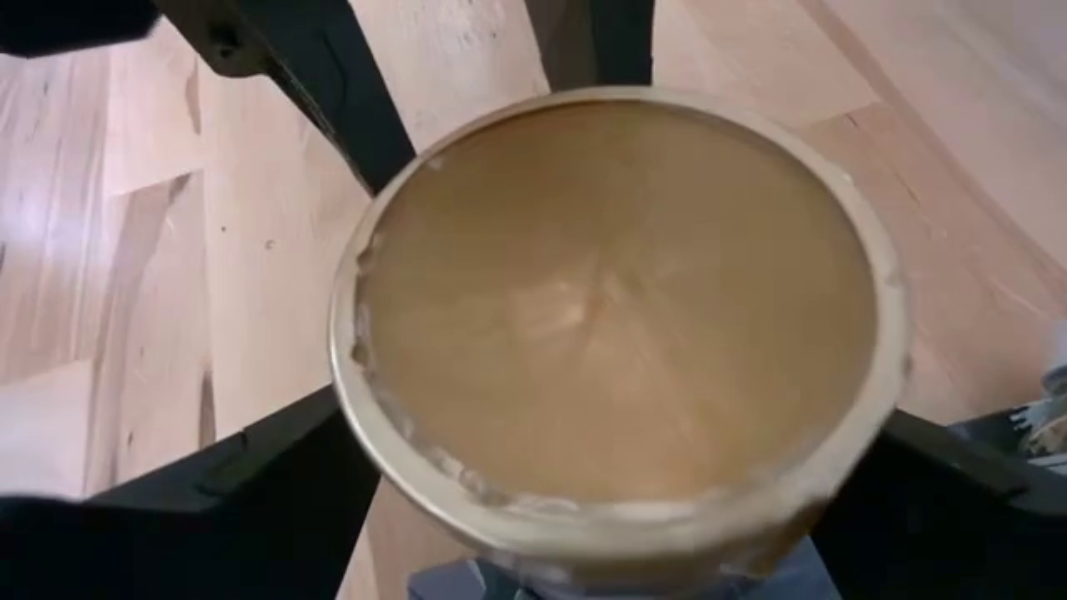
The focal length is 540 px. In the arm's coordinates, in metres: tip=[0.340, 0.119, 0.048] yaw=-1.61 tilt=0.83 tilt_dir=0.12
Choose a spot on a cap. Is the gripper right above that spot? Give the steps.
Cap: at (617, 300)
Going straight down, the gripper lands at: (579, 391)
Error right in the image ~ 0.008 m
Error up in the image ~ 0.002 m
Image right, in the arm's axes = (cos(yaw), sin(yaw)) = (cos(-1.61), sin(-1.61)) = (-0.039, -0.999)
Image up, in the arm's axes = (-sin(yaw), cos(yaw)) = (0.999, -0.039)
Move = error right * image right + error up * image up = 0.008 * (-0.039, -0.999) + 0.002 * (0.999, -0.039) = (0.002, -0.008) m
Target = tip + move = (0.340, 0.119) + (0.002, -0.008) = (0.342, 0.111) m
Distance to move = sqrt(0.002**2 + (-0.008)**2) = 0.008 m
Lined up (within 0.02 m)? 0.008 < 0.02, so yes
